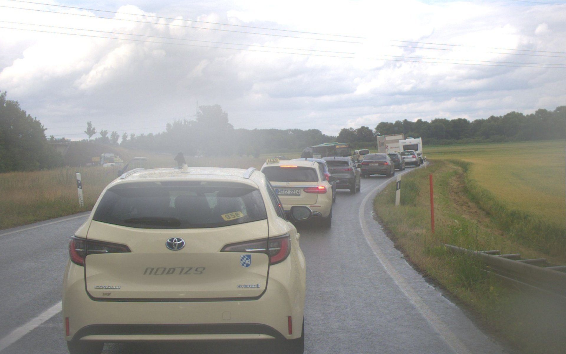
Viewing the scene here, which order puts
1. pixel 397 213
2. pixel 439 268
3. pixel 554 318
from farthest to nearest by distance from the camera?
pixel 397 213 → pixel 439 268 → pixel 554 318

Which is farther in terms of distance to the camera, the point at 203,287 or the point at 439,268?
the point at 439,268

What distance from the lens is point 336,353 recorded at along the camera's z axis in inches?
312

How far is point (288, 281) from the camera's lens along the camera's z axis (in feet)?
21.7

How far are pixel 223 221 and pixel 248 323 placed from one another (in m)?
1.13

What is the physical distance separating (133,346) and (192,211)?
113cm

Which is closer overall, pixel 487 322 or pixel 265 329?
pixel 265 329

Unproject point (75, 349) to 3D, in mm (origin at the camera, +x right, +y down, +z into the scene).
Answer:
(-1368, 1161, 6704)

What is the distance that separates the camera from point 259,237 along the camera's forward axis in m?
6.69

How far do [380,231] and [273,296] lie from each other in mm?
14407

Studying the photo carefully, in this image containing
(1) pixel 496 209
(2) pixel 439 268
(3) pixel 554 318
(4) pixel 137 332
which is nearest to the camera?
(4) pixel 137 332

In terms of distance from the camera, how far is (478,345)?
827 centimetres

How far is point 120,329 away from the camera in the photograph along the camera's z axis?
6.50m

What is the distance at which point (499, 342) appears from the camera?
8409mm

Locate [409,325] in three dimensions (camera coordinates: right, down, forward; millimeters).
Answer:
(1167, 1380, 9222)

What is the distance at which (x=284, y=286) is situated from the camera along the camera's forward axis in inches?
261

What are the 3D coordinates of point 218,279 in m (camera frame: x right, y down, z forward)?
(-0.41, 0.68, 6.55)

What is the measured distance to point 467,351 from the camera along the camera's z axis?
315 inches

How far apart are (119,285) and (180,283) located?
0.39 metres

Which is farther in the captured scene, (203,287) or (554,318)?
(554,318)

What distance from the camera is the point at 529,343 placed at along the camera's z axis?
8076mm

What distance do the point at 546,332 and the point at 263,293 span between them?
3.00 m

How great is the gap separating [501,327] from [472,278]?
7.97 feet
